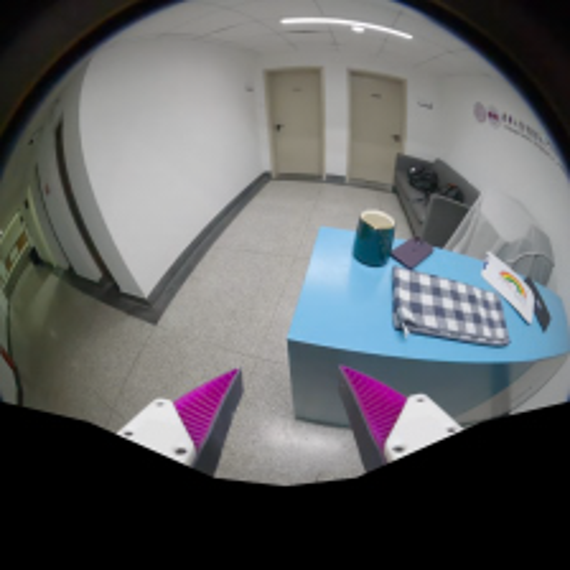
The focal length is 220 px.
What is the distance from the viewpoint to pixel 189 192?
6.345 feet

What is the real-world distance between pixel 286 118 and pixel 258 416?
4.058 m

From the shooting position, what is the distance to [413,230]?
2126 mm

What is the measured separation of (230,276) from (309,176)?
2.638 metres

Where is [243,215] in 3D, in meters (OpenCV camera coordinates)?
(-0.543, -0.888, 2.727)

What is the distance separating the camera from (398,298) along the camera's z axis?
441 millimetres

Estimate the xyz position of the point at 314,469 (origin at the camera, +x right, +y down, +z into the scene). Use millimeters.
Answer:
(147, 944, 824)

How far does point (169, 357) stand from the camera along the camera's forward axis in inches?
52.37

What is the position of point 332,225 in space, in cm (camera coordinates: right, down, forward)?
(52.3, -66.4, 240.8)

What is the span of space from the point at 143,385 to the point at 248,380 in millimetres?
744

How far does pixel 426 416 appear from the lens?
0.073 metres

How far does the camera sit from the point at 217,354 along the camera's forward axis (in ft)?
4.461

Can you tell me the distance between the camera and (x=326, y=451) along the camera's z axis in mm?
895

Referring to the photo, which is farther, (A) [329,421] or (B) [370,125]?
(B) [370,125]

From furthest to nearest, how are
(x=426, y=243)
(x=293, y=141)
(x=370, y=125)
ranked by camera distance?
(x=293, y=141) > (x=370, y=125) > (x=426, y=243)

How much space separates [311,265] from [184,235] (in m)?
1.842

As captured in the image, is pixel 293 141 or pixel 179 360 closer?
pixel 179 360

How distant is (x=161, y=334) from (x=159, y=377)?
0.368m

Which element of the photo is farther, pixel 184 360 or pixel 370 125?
pixel 370 125

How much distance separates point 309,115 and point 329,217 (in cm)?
204.4

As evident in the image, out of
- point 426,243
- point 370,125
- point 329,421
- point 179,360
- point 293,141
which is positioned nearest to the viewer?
point 426,243

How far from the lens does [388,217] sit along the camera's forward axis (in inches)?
19.74

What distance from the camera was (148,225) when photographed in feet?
4.957
